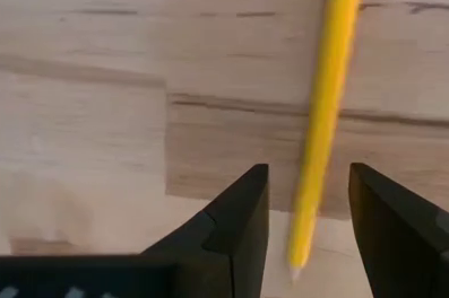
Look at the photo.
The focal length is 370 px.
**Question:** How far does the camera sit from the yellow-orange pencil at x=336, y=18? No need to be exact.
**Answer:** 4 inches

**Question:** Tell me the horizontal and vertical moves to align the end effector with the yellow-orange pencil. No need to be exact.
**Answer:** 0 inches to the right, then 2 inches up

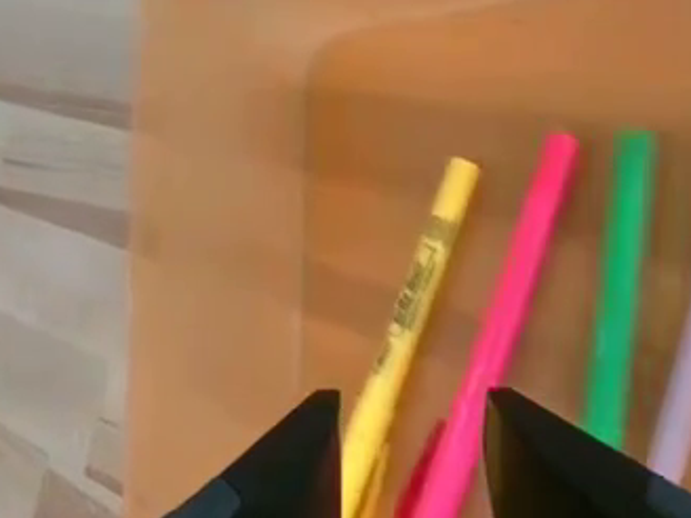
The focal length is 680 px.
**Question:** How far does the camera sit from the yellow pen at x=373, y=411? No need to be exact.
**Answer:** 8 inches

**Question:** Tell me the horizontal and vertical moves to align the end effector with the bin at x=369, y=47. No need to be exact.
**Answer:** 0 inches to the left, then 2 inches up

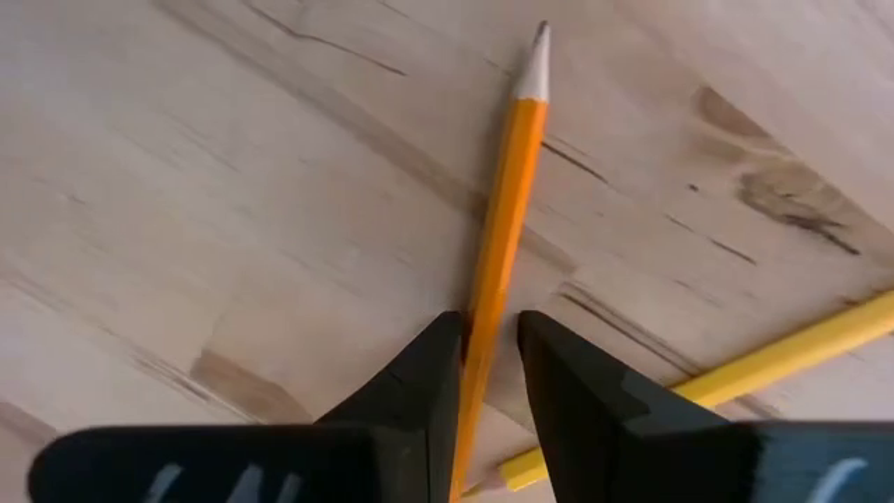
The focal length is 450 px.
**Question:** How far does the camera sit from the yellow-orange pencil at x=525, y=120? No need to be exact.
**Answer:** 4 inches

**Question:** Tell me the horizontal and vertical moves to align the end effector with the yellow-orange pencil at x=525, y=120. No need to be exact.
**Answer:** 0 inches to the right, then 2 inches up

